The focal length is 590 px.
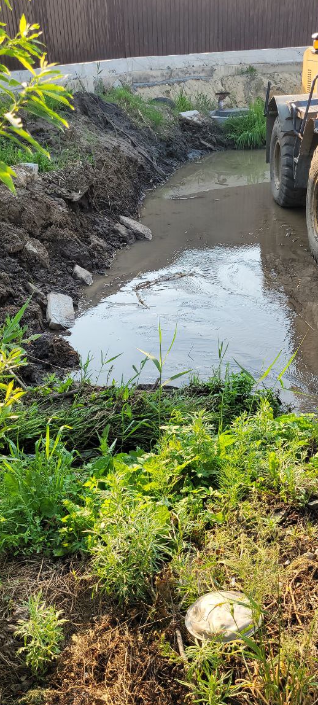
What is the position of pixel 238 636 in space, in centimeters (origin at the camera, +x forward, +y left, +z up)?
(194, -26, -92)

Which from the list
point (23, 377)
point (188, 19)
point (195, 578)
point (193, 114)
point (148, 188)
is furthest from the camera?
point (188, 19)

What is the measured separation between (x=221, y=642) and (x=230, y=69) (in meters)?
15.4

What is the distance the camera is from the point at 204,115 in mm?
13045

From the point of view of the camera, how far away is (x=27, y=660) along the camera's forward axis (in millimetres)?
2082

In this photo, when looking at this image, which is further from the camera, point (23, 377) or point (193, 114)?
point (193, 114)

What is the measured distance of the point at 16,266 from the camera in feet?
18.0

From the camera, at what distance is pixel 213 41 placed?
15636mm

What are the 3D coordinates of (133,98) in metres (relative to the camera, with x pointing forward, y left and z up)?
(11.52, 0.50, 5.01)

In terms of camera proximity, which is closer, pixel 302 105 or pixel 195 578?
pixel 195 578

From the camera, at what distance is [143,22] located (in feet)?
45.8

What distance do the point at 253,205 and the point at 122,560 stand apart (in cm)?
645

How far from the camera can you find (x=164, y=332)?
4650mm

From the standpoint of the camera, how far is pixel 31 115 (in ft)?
25.4

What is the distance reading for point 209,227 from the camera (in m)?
7.13

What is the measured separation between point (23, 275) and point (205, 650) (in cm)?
415

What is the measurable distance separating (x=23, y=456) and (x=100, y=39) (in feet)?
37.6

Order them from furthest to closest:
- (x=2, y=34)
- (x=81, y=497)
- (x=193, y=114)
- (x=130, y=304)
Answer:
(x=193, y=114) > (x=130, y=304) > (x=81, y=497) > (x=2, y=34)

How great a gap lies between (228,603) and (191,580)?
0.31 meters

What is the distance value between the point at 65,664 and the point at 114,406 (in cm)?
163

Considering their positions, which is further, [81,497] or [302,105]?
[302,105]

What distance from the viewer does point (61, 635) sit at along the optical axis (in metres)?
2.14

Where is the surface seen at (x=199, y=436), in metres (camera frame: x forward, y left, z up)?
(2.88, -0.20, -0.41)
